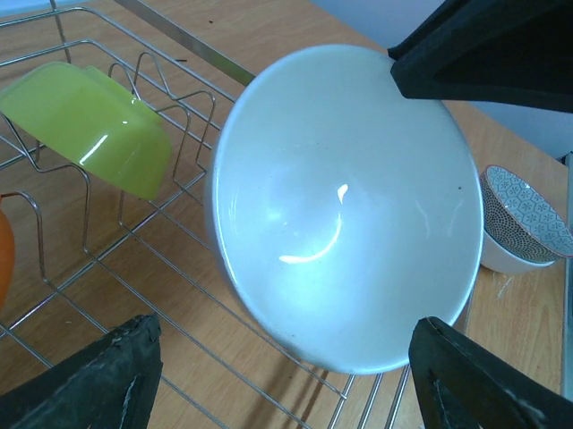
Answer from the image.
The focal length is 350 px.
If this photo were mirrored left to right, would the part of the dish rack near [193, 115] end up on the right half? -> Yes.
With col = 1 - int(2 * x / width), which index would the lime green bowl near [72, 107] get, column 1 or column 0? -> Column 1.
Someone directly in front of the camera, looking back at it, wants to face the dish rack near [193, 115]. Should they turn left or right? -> Right.
